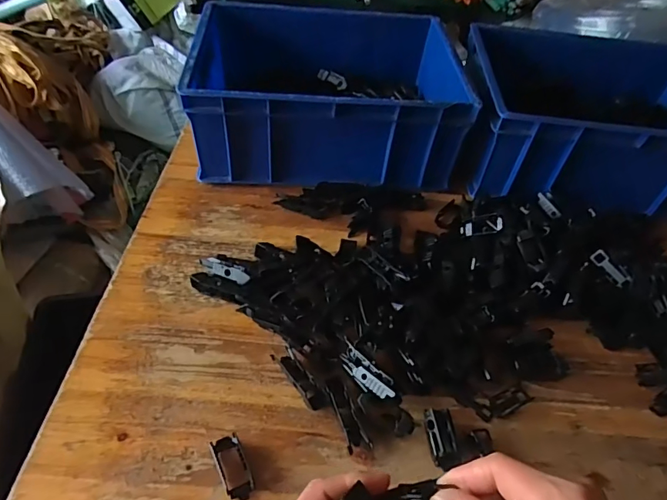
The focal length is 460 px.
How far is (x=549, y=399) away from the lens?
16.61 inches

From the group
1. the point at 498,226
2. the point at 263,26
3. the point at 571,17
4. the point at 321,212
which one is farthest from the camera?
the point at 571,17

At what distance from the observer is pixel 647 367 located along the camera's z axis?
44.1cm

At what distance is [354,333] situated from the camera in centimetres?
45.0

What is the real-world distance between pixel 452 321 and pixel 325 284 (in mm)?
128

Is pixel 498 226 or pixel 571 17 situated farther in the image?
pixel 571 17

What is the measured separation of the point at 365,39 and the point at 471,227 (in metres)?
0.345

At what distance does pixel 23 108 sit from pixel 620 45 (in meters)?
1.346

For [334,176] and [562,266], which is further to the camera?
[334,176]

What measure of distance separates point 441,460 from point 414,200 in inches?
13.02

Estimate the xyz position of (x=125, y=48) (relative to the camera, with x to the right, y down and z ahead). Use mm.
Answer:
(-644, -621, 1474)

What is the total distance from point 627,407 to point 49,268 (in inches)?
50.83

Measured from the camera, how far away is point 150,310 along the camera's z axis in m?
0.453

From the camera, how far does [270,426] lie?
381 millimetres

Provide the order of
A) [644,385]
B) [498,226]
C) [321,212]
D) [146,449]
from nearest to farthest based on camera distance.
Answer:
[146,449] → [644,385] → [498,226] → [321,212]

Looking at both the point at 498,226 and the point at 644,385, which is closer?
the point at 644,385

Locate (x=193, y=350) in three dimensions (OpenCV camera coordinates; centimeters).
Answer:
(-13.1, 9.4, 42.7)

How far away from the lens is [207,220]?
55.2cm

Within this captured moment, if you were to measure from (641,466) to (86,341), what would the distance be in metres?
0.504

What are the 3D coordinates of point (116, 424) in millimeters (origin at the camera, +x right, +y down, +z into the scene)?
(-179, 144, 372)

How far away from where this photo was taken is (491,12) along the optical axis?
174.0 centimetres

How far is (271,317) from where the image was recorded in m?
0.439

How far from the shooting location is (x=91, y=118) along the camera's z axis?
1.330 meters
